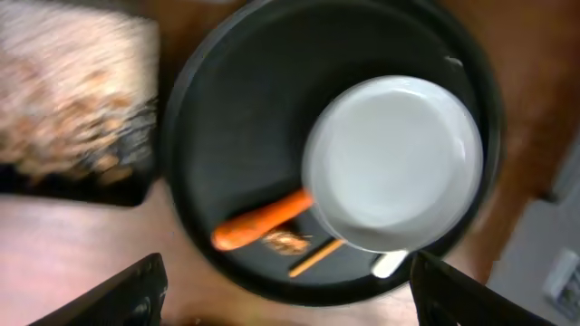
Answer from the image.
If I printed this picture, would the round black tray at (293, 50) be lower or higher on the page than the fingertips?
In the picture, the round black tray at (293, 50) appears higher than the fingertips.
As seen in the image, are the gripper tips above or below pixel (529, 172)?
The gripper tips appear below pixel (529, 172) in the image.
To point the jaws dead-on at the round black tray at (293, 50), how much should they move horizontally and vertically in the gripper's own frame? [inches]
To line the gripper up with the round black tray at (293, 50) in its own frame, it should move 0.1 inches right and 1.8 inches up.
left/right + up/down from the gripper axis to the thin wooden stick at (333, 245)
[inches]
The in-plane displacement from the gripper axis to the thin wooden stick at (333, 245) amounts to 2.0 inches right and 6.8 inches down.
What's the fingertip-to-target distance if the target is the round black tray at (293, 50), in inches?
About 9.7 inches from the round black tray at (293, 50).
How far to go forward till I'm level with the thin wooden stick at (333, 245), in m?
That'd be 0.205 metres.
